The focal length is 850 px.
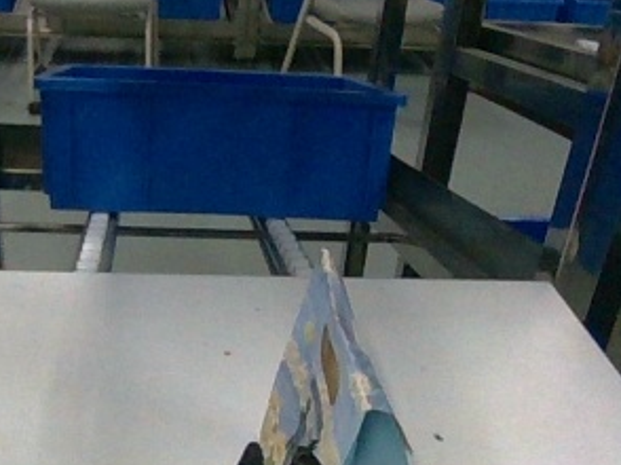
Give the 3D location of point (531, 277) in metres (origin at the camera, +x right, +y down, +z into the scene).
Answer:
(0.203, 0.043, 0.823)

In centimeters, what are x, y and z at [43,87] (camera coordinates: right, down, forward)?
(-32.6, -17.7, 101.6)

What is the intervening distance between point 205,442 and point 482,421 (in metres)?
0.18

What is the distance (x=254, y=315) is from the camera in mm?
632

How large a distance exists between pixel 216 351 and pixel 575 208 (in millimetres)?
333

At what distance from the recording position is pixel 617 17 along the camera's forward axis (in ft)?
2.24

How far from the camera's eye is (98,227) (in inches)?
39.79

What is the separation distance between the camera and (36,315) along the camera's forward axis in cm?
59.9

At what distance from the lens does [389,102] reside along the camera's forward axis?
3.591ft

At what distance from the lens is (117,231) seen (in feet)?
3.53

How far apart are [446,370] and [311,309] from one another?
0.737ft

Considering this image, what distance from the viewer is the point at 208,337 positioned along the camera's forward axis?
0.60 metres

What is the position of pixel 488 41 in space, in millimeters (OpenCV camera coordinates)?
(254, -275, 1286)

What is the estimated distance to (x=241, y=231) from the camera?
1203 mm

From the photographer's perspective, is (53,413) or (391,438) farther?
(53,413)

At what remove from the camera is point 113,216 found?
1.09 m

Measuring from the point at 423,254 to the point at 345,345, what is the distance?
0.76 meters

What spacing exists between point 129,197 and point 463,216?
41.4 cm

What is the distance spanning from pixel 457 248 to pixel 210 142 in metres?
0.33
